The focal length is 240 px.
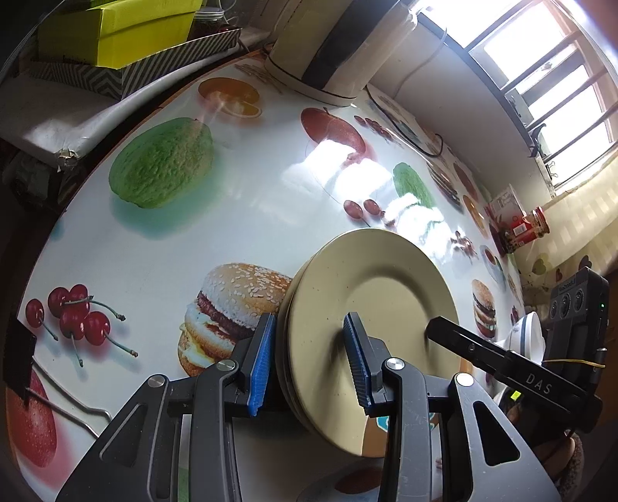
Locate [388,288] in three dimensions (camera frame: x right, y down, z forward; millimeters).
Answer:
(53, 19, 150)

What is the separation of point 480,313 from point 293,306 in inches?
11.29

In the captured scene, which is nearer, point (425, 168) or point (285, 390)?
point (285, 390)

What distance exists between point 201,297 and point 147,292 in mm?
32

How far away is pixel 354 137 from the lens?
0.825 feet

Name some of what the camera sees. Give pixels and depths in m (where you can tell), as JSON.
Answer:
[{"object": "fruit-print table", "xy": [162, 247], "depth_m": 0.120}, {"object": "white bowl", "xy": [528, 332]}, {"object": "red jar", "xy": [528, 228]}, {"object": "bent metal wire", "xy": [69, 398]}]

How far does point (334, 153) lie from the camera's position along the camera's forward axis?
0.22 metres

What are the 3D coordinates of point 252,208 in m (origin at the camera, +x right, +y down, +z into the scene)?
(-0.038, -0.034, 0.156)

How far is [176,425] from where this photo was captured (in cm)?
5.7

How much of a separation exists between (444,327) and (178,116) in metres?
0.27

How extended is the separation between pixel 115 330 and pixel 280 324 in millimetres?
92

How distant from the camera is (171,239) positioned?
124 millimetres

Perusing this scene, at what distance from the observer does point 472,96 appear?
1.176 feet

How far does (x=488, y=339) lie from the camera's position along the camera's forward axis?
248 mm

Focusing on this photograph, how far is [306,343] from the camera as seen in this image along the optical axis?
105 mm

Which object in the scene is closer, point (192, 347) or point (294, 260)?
point (192, 347)

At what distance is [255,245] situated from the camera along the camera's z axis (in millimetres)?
148
